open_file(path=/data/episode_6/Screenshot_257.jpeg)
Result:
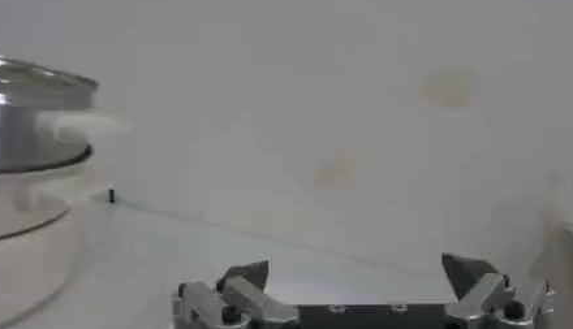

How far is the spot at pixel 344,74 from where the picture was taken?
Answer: About 26.4 inches
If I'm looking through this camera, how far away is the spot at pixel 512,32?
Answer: About 24.4 inches
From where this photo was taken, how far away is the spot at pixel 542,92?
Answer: About 24.7 inches
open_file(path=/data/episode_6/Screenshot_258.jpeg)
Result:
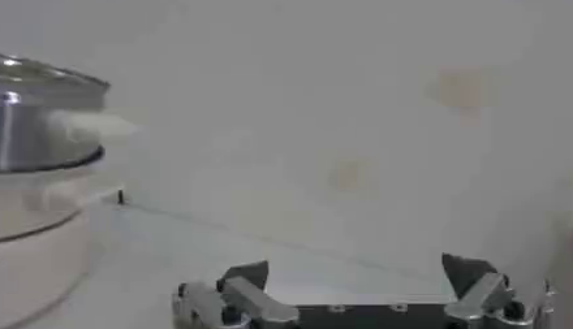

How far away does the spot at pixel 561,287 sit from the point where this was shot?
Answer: About 25.9 inches
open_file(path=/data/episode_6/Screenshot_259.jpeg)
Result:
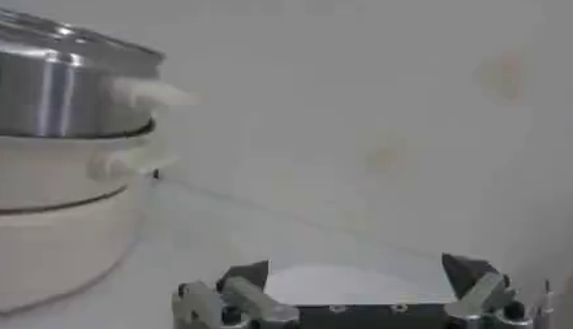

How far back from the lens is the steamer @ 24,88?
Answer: About 12.3 inches
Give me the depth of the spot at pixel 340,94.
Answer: About 26.3 inches
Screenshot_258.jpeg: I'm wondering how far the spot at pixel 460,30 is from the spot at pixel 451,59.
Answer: About 1.8 inches
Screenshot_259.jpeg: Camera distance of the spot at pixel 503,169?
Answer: About 25.2 inches
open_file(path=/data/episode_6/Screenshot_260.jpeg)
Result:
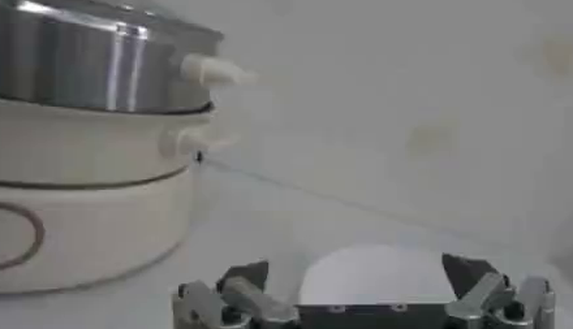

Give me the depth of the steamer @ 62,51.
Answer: About 11.5 inches
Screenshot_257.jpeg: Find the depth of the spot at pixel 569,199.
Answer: About 25.5 inches
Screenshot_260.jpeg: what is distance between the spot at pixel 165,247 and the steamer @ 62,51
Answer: About 7.8 inches
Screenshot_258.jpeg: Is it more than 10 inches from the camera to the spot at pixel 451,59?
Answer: Yes
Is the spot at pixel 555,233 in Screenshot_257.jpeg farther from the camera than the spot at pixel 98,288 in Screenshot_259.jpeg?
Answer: Yes
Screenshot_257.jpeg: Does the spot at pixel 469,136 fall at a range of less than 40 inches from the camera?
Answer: Yes
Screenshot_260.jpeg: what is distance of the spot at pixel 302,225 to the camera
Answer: About 22.9 inches
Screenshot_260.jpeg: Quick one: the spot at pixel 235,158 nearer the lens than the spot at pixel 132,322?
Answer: No
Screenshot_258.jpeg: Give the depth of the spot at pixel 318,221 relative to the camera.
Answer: About 27.9 inches
